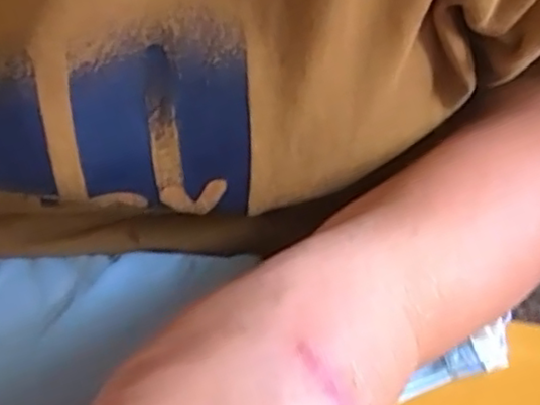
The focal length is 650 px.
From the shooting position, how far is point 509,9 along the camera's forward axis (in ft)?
0.598

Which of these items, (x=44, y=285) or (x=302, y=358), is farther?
(x=44, y=285)

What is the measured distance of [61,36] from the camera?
15.2cm

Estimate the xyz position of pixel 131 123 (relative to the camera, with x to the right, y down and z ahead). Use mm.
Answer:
(-38, -22, 176)

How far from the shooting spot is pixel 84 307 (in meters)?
0.220

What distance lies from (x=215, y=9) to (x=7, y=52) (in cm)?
5.2

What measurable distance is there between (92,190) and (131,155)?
0.016m

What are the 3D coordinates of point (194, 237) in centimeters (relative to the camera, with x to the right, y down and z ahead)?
(-2.8, 1.3, 24.1)

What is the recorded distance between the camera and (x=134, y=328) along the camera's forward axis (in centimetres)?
21.5

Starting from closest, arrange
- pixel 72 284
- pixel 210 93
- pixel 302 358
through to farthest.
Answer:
1. pixel 302 358
2. pixel 210 93
3. pixel 72 284

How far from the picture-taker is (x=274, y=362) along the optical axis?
124 millimetres

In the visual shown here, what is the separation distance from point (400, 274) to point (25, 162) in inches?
4.05

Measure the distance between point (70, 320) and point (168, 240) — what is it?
0.046 meters

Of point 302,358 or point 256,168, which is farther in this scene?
point 256,168

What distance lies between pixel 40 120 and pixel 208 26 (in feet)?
0.163

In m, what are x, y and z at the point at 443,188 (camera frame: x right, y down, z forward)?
(0.048, -0.004, 0.181)

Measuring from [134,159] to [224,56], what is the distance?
0.129 feet

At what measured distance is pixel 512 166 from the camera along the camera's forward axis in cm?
19.8

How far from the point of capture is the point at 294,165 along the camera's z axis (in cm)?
19.9

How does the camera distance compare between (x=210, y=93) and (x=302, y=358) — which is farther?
(x=210, y=93)

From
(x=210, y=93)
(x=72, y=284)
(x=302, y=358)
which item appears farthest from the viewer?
(x=72, y=284)

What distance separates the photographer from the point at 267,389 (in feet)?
0.395

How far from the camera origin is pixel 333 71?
0.578 feet
